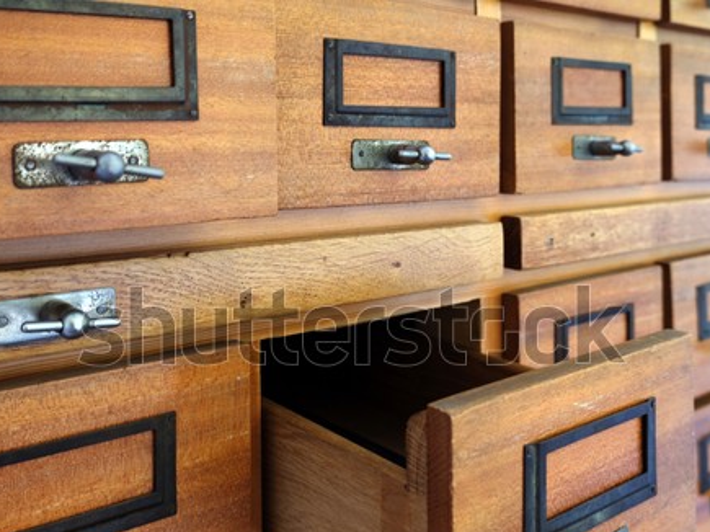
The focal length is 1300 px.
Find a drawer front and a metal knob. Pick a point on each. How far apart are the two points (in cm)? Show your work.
Drawer front: pixel (578, 110), depth ~ 87.2 cm
Metal knob: pixel (103, 165), depth ~ 59.1 cm
Difference across the image ~ 27.6 cm
Depth difference = 87.2 - 59.1 = 28.1 cm
Total distance = sqrt(difference across the image**2 + depth difference**2) = sqrt(27.6**2 + 28.1**2) = 39.4 cm
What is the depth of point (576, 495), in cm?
68.7
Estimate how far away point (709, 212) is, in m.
1.024
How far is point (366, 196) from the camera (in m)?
0.758
